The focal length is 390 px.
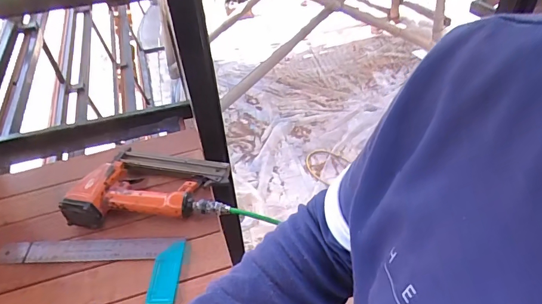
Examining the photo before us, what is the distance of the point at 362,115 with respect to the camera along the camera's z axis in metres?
2.217

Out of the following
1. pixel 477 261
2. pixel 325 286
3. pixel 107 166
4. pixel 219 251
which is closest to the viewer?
pixel 477 261

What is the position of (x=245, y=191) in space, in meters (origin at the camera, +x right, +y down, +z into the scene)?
(-0.110, 0.168, 1.675)

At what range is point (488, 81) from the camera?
0.228 m

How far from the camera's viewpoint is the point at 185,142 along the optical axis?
766 millimetres

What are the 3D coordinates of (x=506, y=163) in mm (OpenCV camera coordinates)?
(123, 6, 207)

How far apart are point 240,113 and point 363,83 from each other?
85.4cm

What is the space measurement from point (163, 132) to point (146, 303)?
1.224 ft

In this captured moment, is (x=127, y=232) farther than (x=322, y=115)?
No

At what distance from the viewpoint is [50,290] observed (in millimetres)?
578

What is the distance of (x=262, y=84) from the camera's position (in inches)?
90.85

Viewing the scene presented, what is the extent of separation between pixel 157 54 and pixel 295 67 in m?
0.888

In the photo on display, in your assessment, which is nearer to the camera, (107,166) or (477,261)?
(477,261)

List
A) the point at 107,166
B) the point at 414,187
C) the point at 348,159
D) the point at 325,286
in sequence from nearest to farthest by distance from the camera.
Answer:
the point at 414,187 < the point at 325,286 < the point at 107,166 < the point at 348,159

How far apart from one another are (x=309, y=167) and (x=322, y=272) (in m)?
1.483

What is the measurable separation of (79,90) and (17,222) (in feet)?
2.514

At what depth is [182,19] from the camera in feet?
2.083

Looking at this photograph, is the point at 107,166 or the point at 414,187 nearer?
the point at 414,187

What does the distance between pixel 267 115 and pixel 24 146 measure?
1469 millimetres

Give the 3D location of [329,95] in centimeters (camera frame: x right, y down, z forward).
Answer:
(35.3, -34.6, 239.2)

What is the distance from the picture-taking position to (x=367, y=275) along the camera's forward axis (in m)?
0.285

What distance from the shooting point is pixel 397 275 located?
243 mm

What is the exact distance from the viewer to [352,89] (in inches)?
95.62
